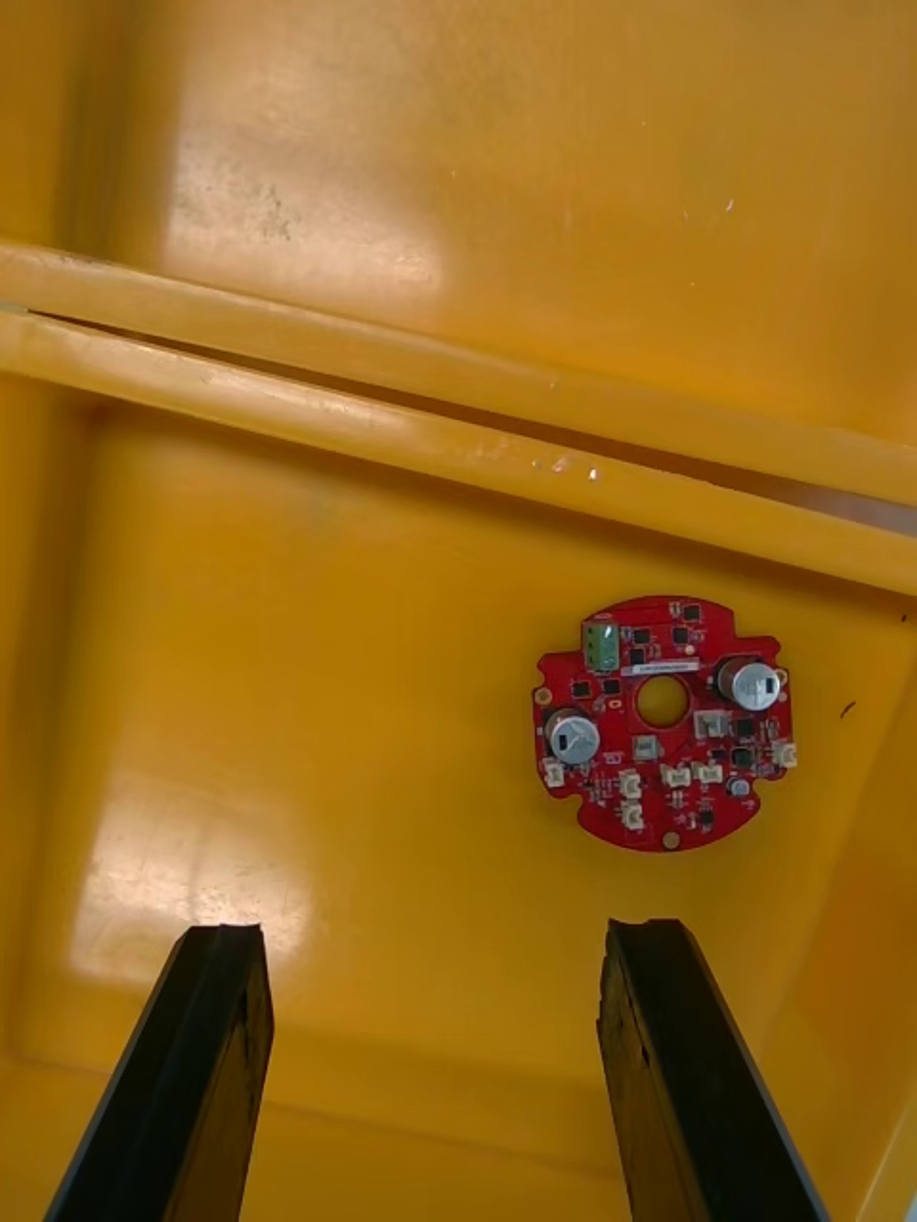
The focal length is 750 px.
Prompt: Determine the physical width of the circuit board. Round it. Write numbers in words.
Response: four inches

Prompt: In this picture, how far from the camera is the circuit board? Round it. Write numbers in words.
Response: eleven inches

